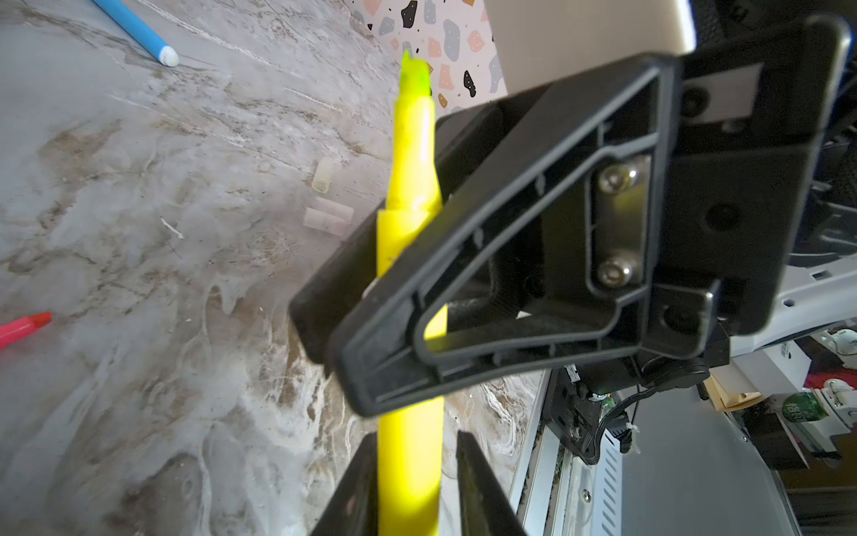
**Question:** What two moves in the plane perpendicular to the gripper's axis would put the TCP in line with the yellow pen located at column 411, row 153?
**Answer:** Left 0.002 meters, then up 0.082 meters.

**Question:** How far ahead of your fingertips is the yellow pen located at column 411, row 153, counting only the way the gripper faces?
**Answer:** About 0.005 meters.

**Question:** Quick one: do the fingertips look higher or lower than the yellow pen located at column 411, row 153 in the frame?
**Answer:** Lower.

